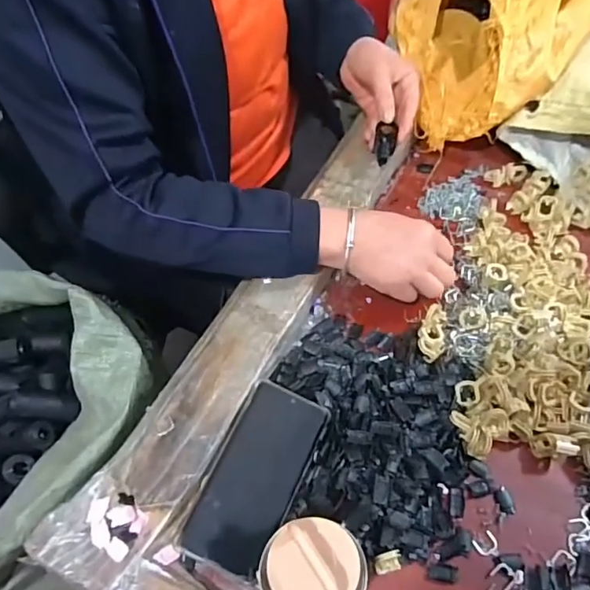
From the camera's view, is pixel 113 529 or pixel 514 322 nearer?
pixel 113 529

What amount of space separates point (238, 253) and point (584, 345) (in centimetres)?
34.7

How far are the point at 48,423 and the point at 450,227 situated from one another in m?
0.506

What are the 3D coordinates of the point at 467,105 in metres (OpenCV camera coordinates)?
(0.219, -0.230, 0.666)

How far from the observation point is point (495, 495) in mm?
420

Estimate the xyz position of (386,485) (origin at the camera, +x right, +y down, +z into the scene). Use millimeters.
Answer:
(79, 166, 400)

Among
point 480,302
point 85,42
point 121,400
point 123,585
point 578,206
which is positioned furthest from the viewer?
point 578,206

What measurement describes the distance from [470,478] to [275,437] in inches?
7.20

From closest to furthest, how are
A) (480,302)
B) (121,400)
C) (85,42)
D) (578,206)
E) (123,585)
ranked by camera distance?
(123,585) → (85,42) → (121,400) → (480,302) → (578,206)

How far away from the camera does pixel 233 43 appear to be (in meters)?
0.539

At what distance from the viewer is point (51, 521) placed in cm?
40.5

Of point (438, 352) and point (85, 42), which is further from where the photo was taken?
point (438, 352)

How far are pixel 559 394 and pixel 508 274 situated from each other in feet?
0.477

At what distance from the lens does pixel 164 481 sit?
0.409 meters

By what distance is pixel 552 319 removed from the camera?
1.605 ft

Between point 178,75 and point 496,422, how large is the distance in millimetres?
430

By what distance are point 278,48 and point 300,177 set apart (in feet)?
0.558

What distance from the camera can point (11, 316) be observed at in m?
0.637

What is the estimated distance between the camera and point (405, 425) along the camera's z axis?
43.1cm

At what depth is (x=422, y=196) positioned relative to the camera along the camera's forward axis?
639 mm

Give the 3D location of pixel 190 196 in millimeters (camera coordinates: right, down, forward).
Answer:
(-96, -85, 478)

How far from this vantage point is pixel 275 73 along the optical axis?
631 millimetres

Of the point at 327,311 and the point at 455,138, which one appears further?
the point at 455,138
